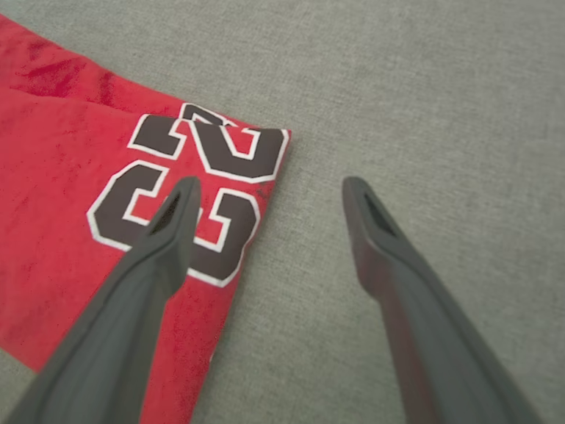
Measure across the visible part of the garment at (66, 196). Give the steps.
True span ≈ 15.6 cm
Edge pixels: (4, 349), (116, 75)
Apparent span = √((116 - 4)² + (349 - 75)²) = 296 px
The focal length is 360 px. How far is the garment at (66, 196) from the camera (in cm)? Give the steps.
Depth = focal length · true span / apparent span = 360 · 15.6 / 296 = 19.0 cm
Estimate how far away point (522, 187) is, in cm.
18.2
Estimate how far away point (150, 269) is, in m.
0.08
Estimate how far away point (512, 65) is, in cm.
21.5
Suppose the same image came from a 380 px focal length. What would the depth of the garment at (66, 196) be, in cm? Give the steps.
Depth = focal length · true span / apparent span = 380 · 15.6 / 296 = 20.0 cm
